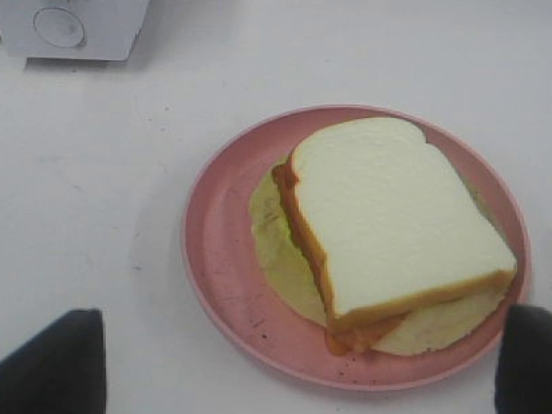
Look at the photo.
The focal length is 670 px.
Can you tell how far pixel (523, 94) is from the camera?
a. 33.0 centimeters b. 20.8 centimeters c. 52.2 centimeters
c.
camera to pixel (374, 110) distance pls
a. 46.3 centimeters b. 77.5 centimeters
a.
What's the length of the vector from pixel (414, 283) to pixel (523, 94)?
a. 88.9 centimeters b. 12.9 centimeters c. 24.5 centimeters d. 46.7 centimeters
c.
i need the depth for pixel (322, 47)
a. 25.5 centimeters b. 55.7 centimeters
b.
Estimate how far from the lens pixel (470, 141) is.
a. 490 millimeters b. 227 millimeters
a.
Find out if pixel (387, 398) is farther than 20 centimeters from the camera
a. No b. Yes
b.
